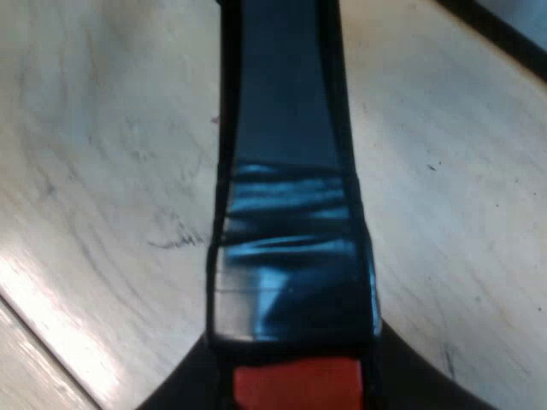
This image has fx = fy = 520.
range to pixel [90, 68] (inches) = 10.2
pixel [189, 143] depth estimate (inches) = 9.8
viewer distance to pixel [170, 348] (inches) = 8.7
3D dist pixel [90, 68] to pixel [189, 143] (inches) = 2.5
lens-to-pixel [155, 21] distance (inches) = 10.5
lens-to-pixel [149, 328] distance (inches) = 8.8
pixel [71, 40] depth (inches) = 10.4
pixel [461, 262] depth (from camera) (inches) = 9.1
